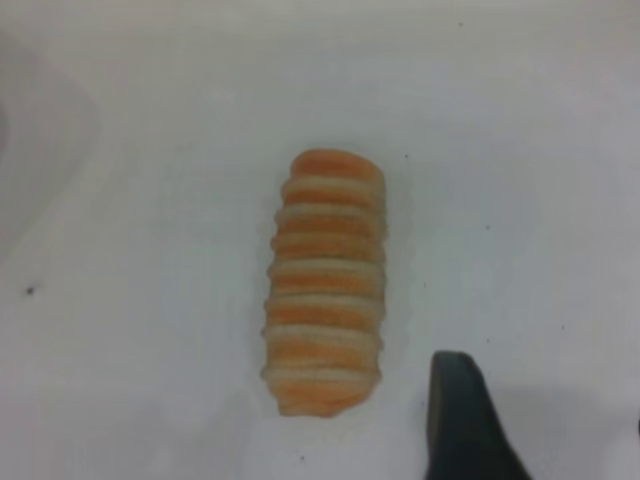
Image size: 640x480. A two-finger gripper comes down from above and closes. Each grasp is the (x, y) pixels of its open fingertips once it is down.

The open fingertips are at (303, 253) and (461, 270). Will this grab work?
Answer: No

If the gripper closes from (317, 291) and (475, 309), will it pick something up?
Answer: No

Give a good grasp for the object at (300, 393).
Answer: [[251, 279], [405, 289]]

